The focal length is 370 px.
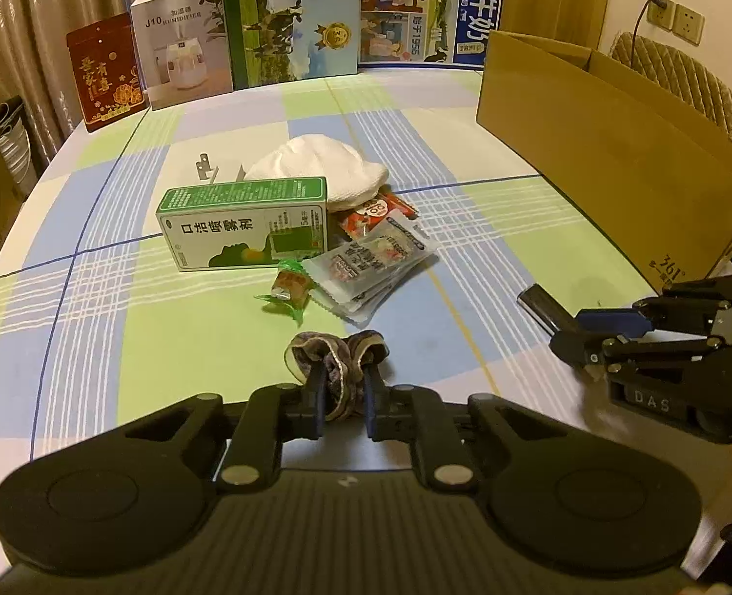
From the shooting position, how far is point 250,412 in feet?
0.279

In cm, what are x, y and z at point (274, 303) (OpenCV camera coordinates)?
(-5.6, 0.4, 21.8)

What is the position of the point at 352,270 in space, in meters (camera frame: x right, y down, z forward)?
(-0.008, -0.016, 0.220)

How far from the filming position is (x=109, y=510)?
0.042m

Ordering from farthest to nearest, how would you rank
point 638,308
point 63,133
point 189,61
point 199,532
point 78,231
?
point 63,133, point 189,61, point 78,231, point 638,308, point 199,532

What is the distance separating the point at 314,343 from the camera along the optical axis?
15.1 cm

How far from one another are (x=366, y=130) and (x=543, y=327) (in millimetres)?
286

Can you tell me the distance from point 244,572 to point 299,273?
19.8 centimetres

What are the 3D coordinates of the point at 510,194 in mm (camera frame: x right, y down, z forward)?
(138, -96, 319)

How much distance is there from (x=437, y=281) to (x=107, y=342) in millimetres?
231

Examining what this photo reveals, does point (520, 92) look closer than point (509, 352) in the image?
No

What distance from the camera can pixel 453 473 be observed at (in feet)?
0.205

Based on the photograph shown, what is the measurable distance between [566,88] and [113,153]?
1.689 feet

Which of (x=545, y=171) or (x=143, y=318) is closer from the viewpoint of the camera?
(x=143, y=318)

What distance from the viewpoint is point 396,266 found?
0.230m

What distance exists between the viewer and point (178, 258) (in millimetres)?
234

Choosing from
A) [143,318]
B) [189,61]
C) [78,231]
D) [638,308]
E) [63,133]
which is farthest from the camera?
[63,133]

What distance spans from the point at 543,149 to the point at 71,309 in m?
0.457

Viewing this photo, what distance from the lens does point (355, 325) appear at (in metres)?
0.221

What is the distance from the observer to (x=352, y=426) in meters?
0.180

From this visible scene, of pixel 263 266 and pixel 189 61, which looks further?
pixel 189 61

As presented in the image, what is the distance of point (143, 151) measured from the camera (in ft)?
1.157

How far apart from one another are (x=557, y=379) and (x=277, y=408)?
7.06 inches
